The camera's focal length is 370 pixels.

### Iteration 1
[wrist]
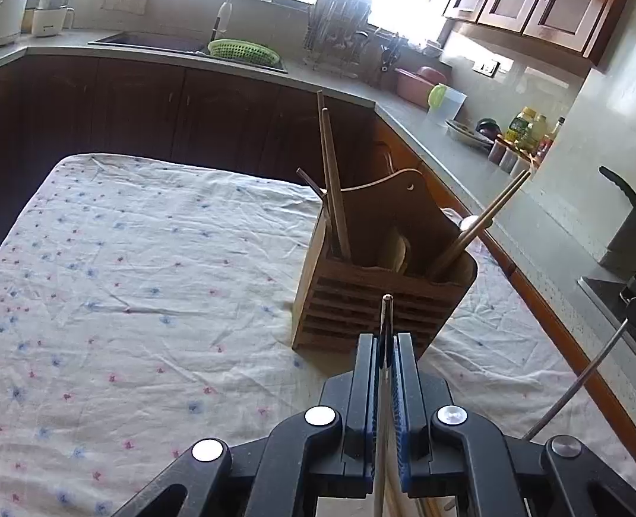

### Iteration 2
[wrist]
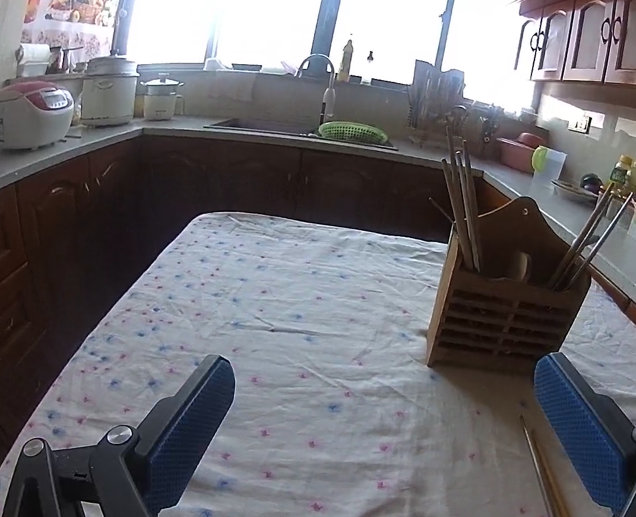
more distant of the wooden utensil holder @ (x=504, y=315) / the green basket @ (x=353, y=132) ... The green basket
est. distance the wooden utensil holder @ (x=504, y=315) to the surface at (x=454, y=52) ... 6.4ft
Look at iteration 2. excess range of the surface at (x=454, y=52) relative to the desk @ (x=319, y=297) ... 4.1ft
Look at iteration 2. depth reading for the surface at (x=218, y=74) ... 5.9ft
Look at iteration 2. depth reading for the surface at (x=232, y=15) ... 5.8ft
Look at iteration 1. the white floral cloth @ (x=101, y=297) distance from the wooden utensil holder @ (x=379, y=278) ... 1.0ft
